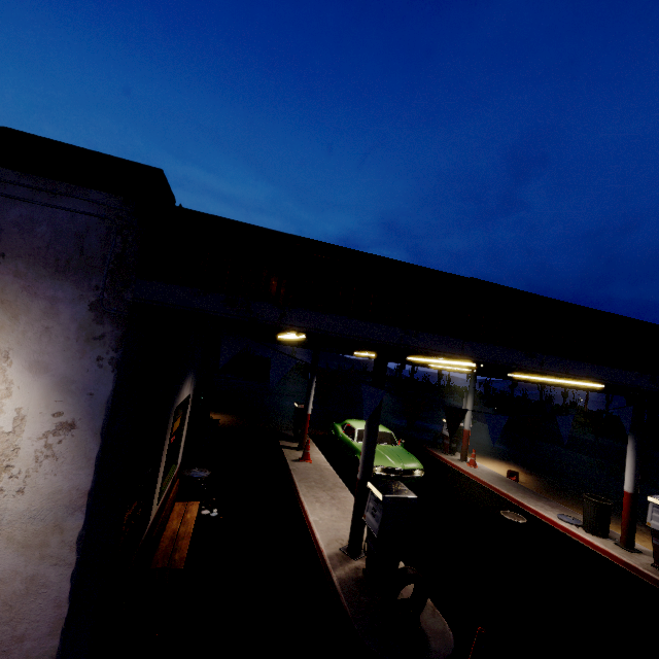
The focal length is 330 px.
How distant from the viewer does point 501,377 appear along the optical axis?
52.4ft

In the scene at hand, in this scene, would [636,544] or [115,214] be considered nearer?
[115,214]

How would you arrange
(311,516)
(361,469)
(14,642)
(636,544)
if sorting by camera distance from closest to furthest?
1. (14,642)
2. (361,469)
3. (311,516)
4. (636,544)

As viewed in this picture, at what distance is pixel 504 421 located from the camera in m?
3.81

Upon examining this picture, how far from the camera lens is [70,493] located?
240 cm

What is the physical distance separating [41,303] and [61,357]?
16.5 inches

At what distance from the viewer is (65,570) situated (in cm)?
237

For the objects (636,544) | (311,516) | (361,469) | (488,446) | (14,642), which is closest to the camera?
(14,642)

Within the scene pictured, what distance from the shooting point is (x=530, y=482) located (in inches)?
521

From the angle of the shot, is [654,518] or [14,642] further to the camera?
[654,518]

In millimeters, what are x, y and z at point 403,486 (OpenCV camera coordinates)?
(1314, 2804, 5883)

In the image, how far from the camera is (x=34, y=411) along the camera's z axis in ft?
7.73

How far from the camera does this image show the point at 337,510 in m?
7.94

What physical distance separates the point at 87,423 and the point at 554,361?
4443 mm

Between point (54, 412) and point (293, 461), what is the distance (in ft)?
30.7

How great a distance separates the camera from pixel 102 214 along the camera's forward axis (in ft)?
8.18

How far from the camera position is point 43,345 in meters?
2.39

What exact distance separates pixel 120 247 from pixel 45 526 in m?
2.09

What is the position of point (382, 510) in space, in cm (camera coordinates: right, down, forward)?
(87, 296, 539)

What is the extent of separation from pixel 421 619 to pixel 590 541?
21.5ft

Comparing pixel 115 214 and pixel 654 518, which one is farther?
pixel 654 518

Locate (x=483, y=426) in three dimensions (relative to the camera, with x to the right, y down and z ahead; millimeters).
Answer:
(12256, 7747, 26234)

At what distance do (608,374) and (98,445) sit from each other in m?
5.15
